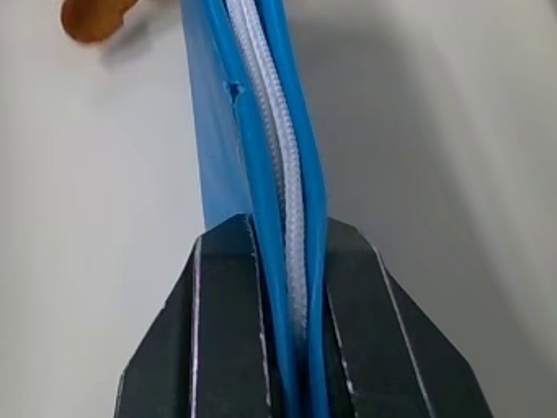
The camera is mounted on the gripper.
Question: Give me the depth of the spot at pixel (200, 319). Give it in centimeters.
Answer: About 6.8 cm.

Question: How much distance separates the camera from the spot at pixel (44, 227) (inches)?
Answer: 6.4 in or so.

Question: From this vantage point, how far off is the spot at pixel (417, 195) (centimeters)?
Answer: It's about 17.1 cm away.

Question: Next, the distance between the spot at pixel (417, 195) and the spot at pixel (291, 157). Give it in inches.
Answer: Best guess: 3.8 in.

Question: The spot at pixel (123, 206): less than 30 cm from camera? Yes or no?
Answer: Yes.

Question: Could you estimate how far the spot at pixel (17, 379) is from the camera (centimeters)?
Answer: That's 14.2 cm.

